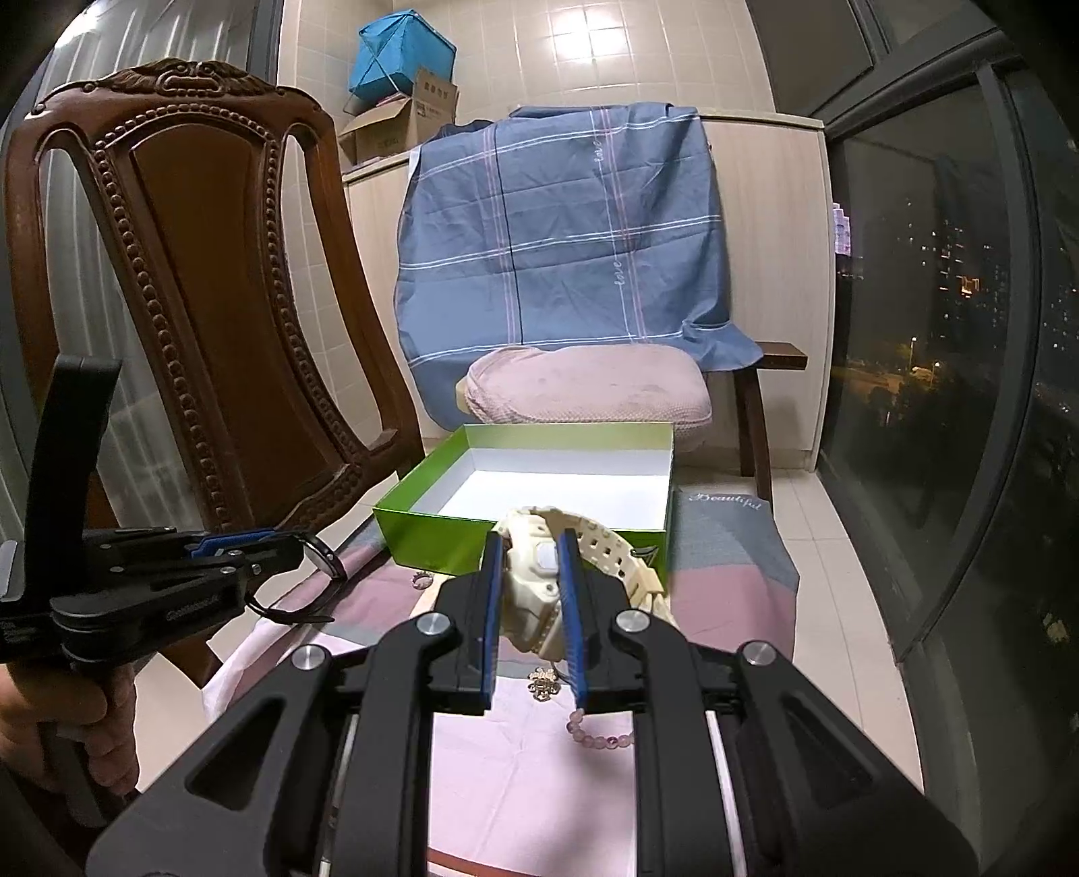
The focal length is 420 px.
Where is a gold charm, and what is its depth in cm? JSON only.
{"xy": [545, 683], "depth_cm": 26.0}
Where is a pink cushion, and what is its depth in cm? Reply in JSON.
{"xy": [605, 382], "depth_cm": 61.6}
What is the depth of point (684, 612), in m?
0.299
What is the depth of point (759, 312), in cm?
102.1
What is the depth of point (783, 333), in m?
1.021
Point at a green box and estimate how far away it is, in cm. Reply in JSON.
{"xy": [612, 470], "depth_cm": 50.2}
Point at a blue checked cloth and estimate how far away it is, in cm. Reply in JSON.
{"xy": [552, 227], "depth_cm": 105.0}
